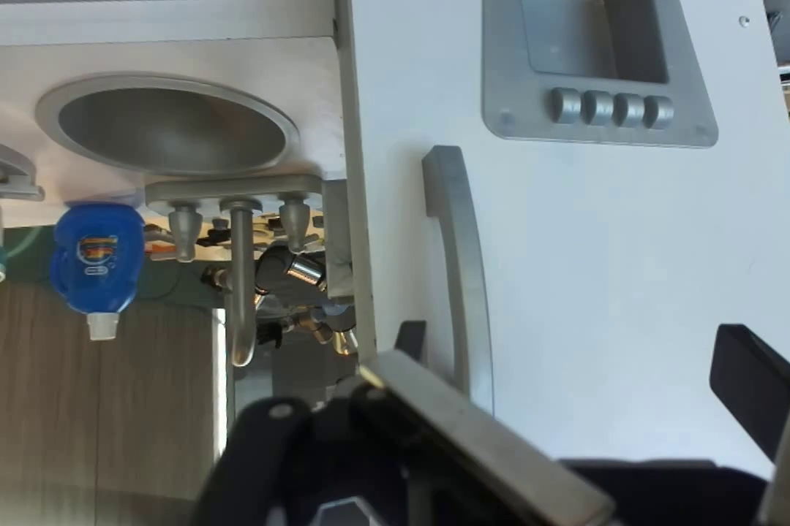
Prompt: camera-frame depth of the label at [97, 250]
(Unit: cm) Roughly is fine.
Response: The label at [97, 250] sits about 49 cm away.

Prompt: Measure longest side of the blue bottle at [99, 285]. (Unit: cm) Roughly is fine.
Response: Estimated 11 cm.

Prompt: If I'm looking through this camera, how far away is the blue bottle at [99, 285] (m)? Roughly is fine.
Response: 0.49 m.

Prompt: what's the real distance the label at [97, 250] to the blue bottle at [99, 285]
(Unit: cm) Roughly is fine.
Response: About 3 cm apart.

